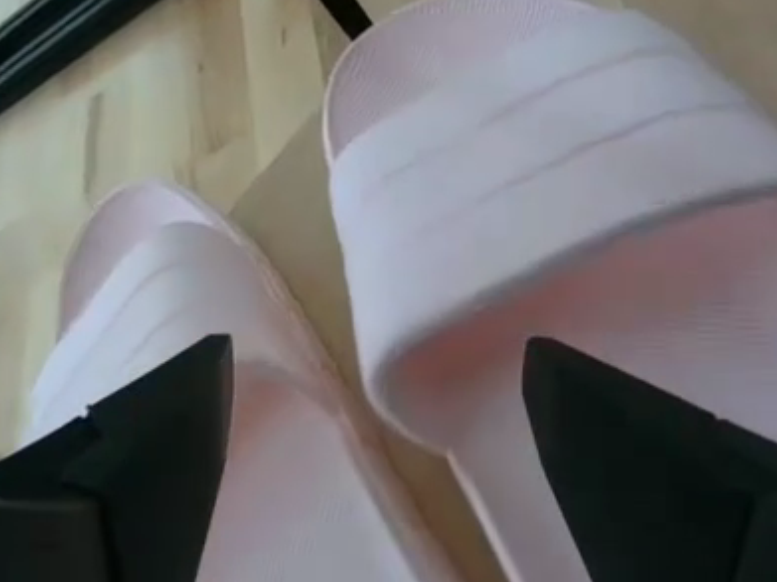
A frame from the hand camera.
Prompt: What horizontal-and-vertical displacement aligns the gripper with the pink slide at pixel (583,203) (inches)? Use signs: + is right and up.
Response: [+1.5, +0.9]

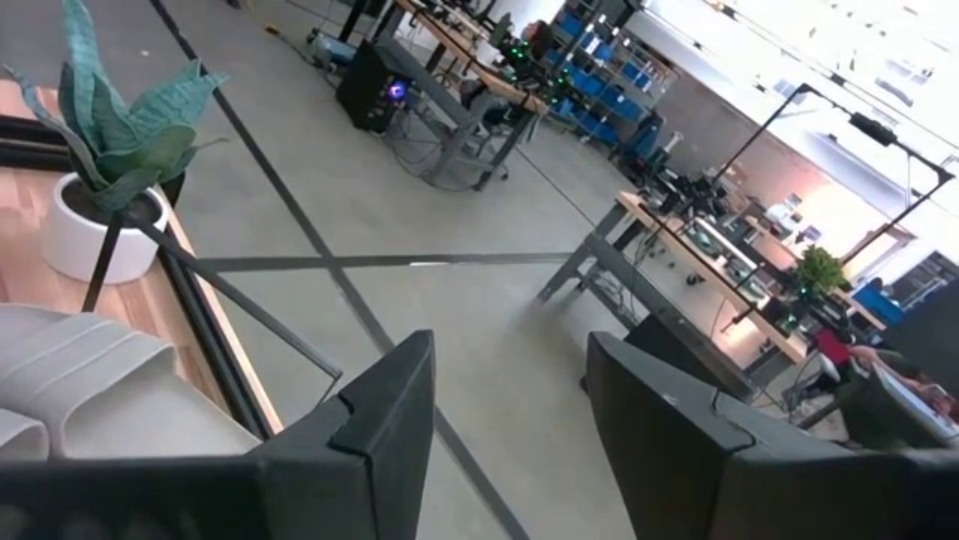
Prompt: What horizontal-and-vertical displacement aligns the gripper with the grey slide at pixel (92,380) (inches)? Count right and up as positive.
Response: [-10.6, -5.1]

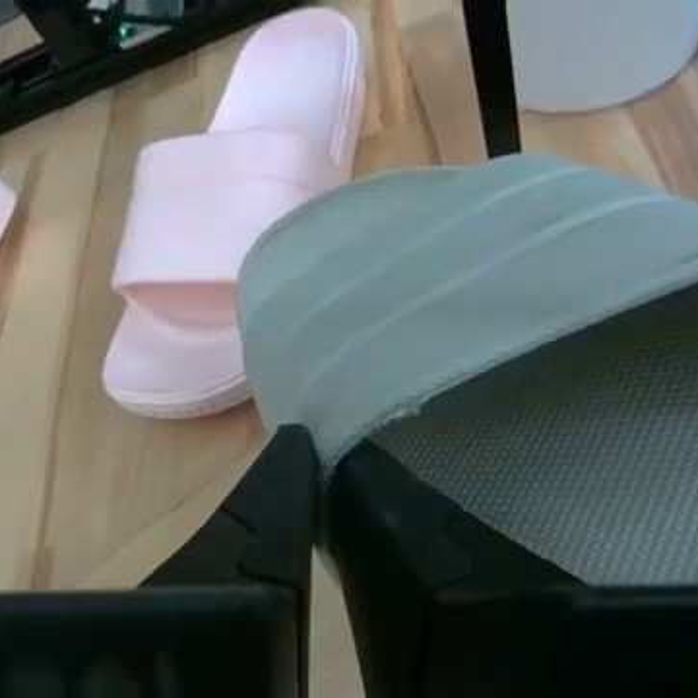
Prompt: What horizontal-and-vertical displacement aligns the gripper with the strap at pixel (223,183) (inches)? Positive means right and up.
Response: [-1.3, +1.0]

